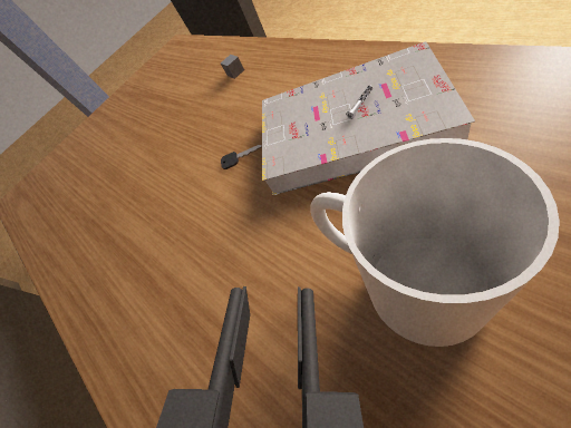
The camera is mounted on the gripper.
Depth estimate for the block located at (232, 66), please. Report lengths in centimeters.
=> ~45.9 centimeters
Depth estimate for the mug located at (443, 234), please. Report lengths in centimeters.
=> ~21.4 centimeters
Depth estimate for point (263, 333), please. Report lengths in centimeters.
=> ~23.9 centimeters
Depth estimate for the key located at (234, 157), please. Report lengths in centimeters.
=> ~36.5 centimeters
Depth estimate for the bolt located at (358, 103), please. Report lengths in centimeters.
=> ~29.0 centimeters
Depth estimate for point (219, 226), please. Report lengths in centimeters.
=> ~31.8 centimeters
